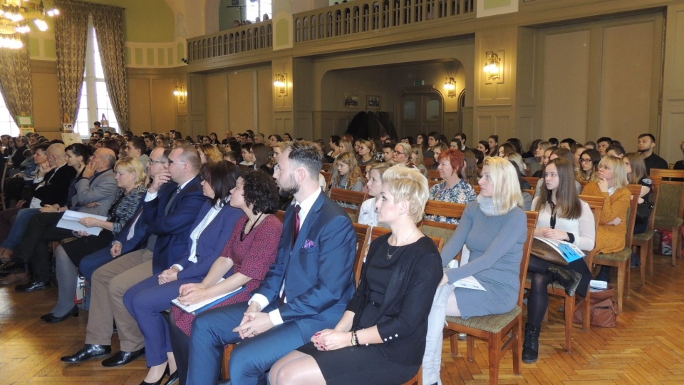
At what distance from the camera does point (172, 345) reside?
288 centimetres

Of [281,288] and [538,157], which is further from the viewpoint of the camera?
[538,157]

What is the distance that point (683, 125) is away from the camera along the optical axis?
7250mm

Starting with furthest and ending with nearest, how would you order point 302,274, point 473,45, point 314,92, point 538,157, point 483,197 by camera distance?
point 314,92
point 473,45
point 538,157
point 483,197
point 302,274

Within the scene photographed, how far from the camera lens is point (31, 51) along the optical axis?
1501 cm

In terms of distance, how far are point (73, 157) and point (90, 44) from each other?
1277 centimetres

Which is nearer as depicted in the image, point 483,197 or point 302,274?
point 302,274

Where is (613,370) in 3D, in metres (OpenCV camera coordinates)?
(1.60, 1.04, 3.12)

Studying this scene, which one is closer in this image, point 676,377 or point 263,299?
point 263,299

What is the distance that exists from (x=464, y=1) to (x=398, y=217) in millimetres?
8081

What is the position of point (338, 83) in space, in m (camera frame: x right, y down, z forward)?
(-0.08, -2.77, 13.52)

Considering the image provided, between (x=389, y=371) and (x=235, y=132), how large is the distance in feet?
48.4

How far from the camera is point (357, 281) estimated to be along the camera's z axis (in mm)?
2760

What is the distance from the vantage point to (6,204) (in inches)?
318

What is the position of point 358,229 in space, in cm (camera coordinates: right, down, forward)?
(8, 19, 280)

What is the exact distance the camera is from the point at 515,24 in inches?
336

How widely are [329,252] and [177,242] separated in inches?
56.2

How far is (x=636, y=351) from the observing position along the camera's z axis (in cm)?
337

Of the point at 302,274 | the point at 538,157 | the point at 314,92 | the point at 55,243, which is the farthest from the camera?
the point at 314,92

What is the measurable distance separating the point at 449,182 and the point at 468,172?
39 cm

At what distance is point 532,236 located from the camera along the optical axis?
2953mm

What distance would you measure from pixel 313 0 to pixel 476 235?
10511 millimetres

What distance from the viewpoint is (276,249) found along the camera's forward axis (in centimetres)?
273
